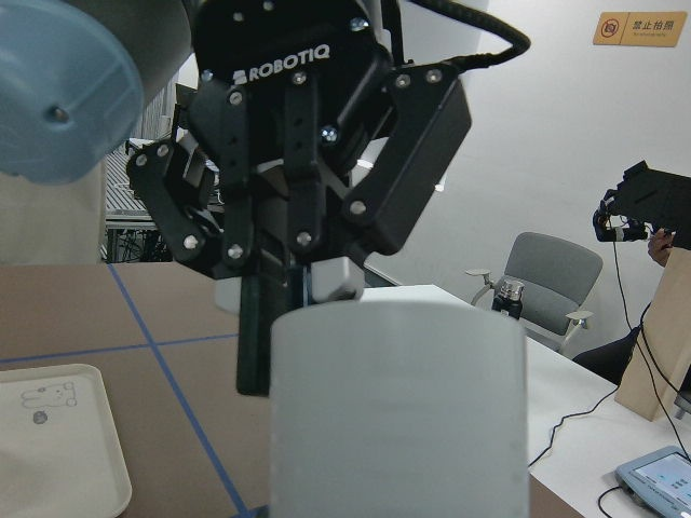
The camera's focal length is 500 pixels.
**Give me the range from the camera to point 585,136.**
approximately 101.6 in

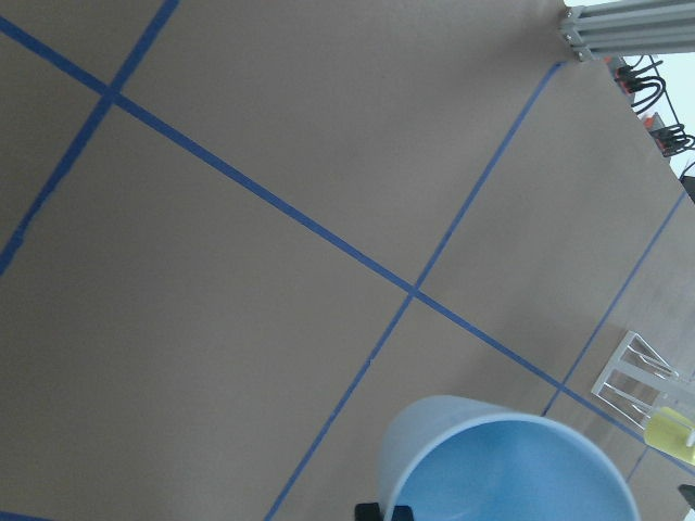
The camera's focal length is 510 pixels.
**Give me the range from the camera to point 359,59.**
approximately 20.4 in

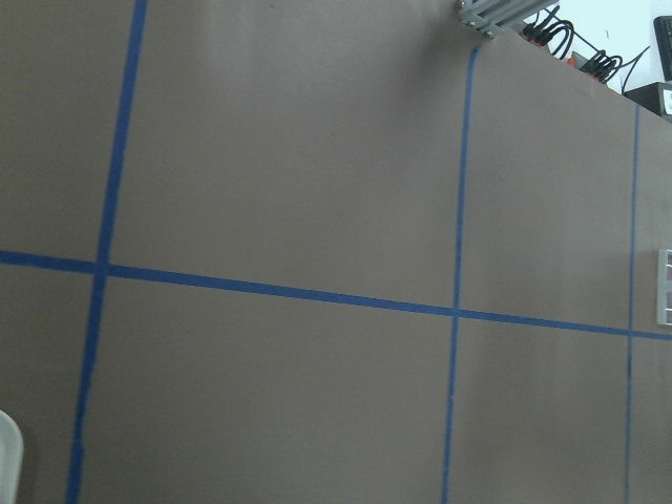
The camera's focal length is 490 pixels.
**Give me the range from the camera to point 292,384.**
approximately 19.2 in

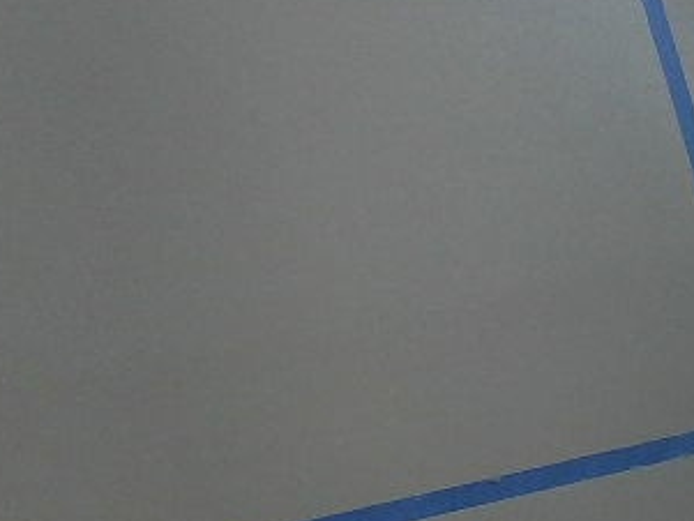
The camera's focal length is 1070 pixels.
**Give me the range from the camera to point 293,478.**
approximately 17.1 in

